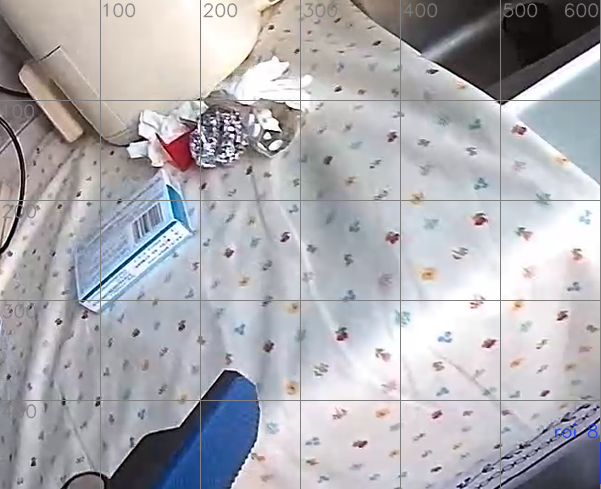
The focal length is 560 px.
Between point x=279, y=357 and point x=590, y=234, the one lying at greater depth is point x=279, y=357.
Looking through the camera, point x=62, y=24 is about 17.4 inches away.
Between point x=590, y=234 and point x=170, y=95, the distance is 15.6 inches.
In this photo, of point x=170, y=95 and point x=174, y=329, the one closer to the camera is point x=174, y=329.
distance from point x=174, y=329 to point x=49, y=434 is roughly 5.7 inches
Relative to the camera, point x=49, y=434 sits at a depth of 14.9 inches.
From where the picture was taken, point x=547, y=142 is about 10.9 inches away.
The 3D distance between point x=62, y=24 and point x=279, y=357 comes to 14.0 inches.
